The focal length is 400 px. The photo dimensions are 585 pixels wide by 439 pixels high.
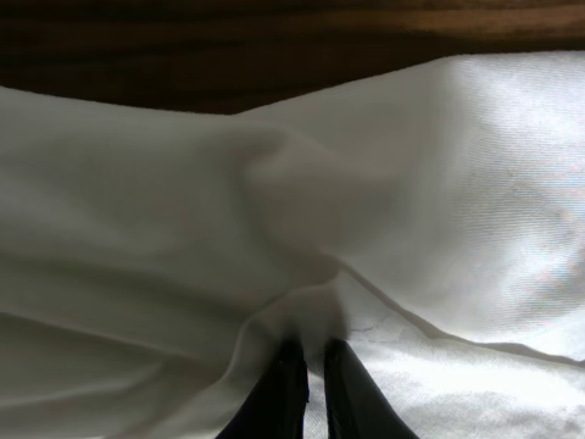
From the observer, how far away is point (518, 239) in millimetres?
96

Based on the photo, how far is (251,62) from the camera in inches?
3.04

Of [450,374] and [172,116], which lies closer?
[172,116]

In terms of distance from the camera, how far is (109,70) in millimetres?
72

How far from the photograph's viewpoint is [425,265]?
93mm

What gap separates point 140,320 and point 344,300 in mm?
44

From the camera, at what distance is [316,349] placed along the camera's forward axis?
0.314ft

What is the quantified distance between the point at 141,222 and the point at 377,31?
0.062 metres

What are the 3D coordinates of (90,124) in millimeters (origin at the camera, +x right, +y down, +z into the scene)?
(-36, -17, 72)

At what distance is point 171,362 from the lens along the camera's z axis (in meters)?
0.089

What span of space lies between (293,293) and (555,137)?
0.073 metres

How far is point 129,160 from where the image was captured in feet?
0.246

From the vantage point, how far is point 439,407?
0.363 ft

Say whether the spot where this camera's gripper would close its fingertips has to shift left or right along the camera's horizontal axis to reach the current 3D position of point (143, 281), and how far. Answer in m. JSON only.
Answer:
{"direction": "left", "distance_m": 0.035}

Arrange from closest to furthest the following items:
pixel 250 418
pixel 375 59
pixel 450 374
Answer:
pixel 250 418
pixel 375 59
pixel 450 374

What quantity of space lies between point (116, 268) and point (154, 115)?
31 mm

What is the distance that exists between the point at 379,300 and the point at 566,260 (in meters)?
0.054

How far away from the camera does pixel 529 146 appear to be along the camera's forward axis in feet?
0.297

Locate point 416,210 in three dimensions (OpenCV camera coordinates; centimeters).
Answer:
(2.8, -0.2, 8.8)

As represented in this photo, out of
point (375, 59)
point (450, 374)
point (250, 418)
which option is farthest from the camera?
point (450, 374)

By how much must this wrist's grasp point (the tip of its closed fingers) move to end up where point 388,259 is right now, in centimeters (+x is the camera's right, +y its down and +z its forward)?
(1.8, -2.5, -0.4)

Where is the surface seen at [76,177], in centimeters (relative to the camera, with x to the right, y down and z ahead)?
(-3.9, -0.8, 7.4)

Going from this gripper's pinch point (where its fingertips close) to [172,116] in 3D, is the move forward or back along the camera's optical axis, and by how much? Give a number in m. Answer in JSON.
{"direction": "back", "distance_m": 0.020}

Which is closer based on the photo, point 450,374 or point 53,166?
point 53,166

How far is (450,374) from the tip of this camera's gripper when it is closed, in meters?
0.041
